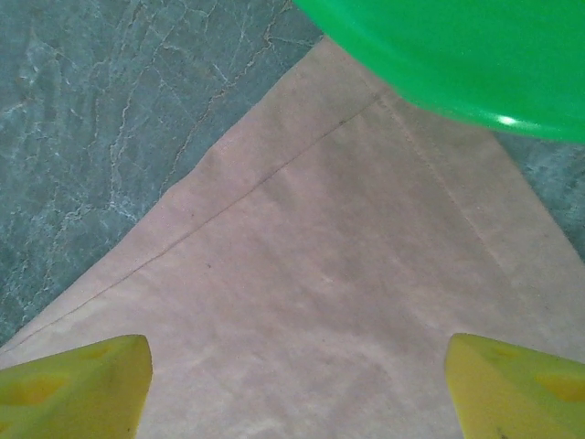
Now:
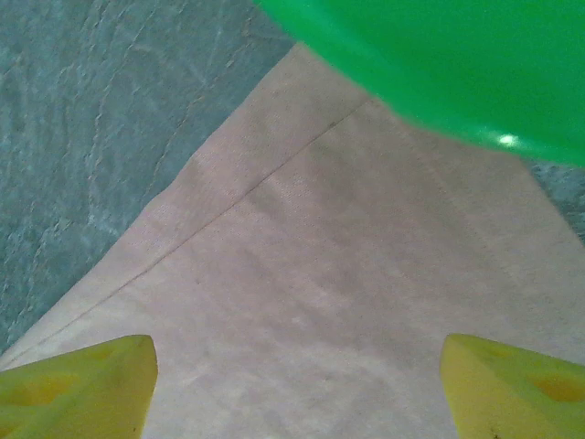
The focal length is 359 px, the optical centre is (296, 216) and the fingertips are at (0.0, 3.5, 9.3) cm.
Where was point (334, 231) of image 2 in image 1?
[339, 221]
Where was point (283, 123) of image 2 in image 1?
[297, 119]
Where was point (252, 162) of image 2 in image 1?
[267, 154]
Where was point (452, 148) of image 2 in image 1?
[450, 147]
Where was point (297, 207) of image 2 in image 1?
[307, 197]
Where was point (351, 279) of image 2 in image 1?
[354, 266]
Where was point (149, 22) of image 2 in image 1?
[179, 24]
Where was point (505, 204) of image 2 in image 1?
[497, 199]
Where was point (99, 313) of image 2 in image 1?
[113, 294]
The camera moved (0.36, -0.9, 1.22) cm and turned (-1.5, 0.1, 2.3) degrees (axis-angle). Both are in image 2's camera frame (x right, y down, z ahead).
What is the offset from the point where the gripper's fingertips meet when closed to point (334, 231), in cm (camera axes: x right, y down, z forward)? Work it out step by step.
In image 1: (339, 221)
Lens distortion: small
Corrected for the turn = (339, 221) rotated by (1.5, -0.1, -2.3) degrees = (338, 210)
Disparity in y = 210 - 231 = -21 px
Pixels from centre = 210 - 216 = -6 px
Depth = (focal length · move down - pixels from centre · move ahead) / disparity = (359 · (-0.9) - (-6) · 1.22) / (-21) = (-323.1 - (-7.32)) / (-21) = -315.78 / (-21) = 15.0 cm
Right of the camera = (x - centre x) · depth / focal length = (334 - 296) · 15.0 / 359 = 1.6 cm
Down from the camera = (y - centre y) · depth / focal length = (231 - 216) · 15.0 / 359 = 0.6 cm
Offset = (right, down, depth) - fingertips = (1.6, 0.6, 15.0) - (0.0, 3.5, 9.3) = (1.6, -2.9, 5.7) cm
Would closing now pinch that exact spot? no
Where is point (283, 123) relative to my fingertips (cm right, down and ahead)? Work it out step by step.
In image 1: (297, 119)
Lens distortion: small
Corrected for the turn = (297, 119) rotated by (1.5, -0.1, -2.3) degrees = (292, 109)
Disparity in y = 109 - 123 = -14 px
Pixels from centre = 109 - 216 = -107 px
Depth = (focal length · move down - pixels from centre · move ahead) / disparity = (359 · (-0.9) - (-107) · 1.22) / (-14) = (-323.1 - (-130.54)) / (-14) = -192.56 / (-14) = 13.8 cm
Right of the camera = (x - centre x) · depth / focal length = (283 - 296) · 13.8 / 359 = -0.5 cm
Down from the camera = (y - centre y) · depth / focal length = (123 - 216) · 13.8 / 359 = -3.6 cm
Offset = (right, down, depth) - fingertips = (-0.5, -3.6, 13.8) - (0.0, 3.5, 9.3) = (-0.5, -7.1, 4.5) cm
Would closing now pinch that exact spot? no
